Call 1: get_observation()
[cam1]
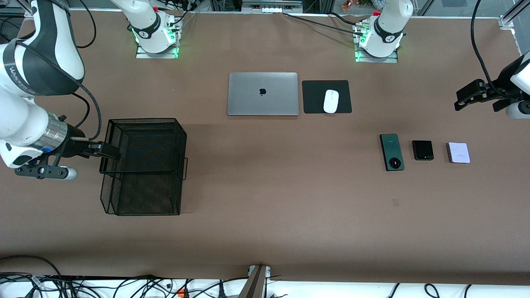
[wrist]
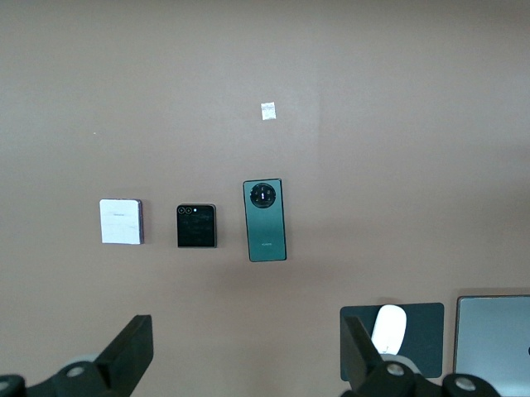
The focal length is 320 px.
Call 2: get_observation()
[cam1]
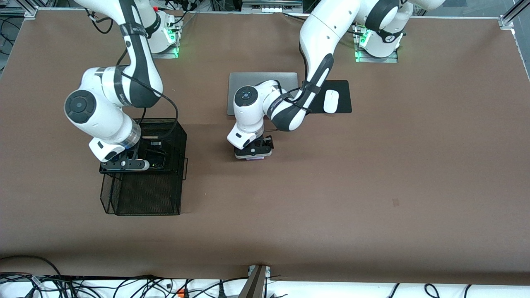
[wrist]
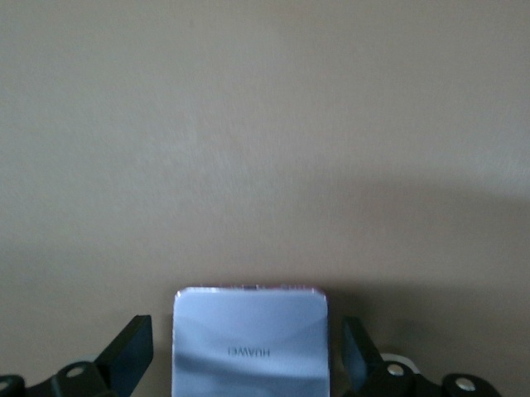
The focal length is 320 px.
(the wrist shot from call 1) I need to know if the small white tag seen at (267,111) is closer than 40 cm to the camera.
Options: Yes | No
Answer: No
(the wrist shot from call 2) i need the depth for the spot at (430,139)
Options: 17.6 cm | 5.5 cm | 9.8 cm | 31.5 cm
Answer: 17.6 cm
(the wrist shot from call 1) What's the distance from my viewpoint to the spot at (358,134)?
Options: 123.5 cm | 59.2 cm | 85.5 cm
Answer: 59.2 cm
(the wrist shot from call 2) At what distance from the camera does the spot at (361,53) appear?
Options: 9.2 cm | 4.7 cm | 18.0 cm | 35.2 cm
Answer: 18.0 cm
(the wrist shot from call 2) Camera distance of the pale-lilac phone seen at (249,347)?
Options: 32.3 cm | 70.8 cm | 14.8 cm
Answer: 14.8 cm
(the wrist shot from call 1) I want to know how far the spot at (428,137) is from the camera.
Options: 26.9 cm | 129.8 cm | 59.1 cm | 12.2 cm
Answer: 59.1 cm
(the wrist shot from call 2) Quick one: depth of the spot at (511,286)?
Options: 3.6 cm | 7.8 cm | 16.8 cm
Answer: 16.8 cm
